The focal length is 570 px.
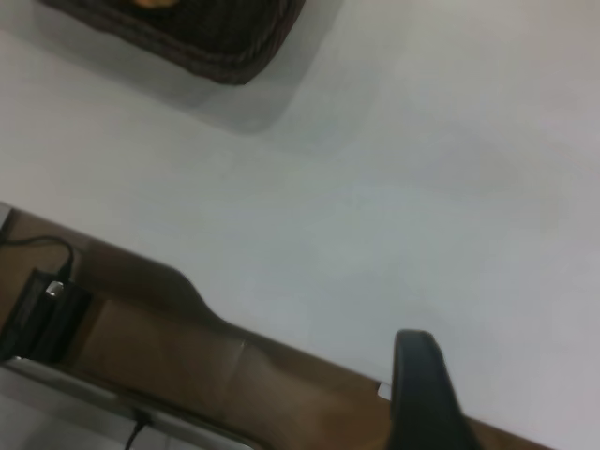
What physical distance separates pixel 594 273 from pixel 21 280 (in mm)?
1244

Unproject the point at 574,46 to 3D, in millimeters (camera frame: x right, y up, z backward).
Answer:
(240, 158, -495)

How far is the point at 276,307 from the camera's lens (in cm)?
44.2

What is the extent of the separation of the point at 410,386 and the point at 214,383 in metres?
1.233

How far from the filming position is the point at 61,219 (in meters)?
0.459

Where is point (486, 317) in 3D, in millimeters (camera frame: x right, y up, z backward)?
(147, -67, -440)

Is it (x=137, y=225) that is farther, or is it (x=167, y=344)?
(x=167, y=344)

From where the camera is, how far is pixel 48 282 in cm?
128.8

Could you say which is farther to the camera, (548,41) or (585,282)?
(548,41)

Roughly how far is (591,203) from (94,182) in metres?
0.401

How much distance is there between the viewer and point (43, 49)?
494 millimetres

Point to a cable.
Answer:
(67, 267)

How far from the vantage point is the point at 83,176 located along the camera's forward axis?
0.467 metres

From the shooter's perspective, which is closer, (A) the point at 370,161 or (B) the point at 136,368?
(A) the point at 370,161

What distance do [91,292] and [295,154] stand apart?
3.257 ft

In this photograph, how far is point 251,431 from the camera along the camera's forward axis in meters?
1.252

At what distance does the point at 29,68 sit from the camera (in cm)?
48.9

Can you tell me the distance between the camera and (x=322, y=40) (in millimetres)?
496
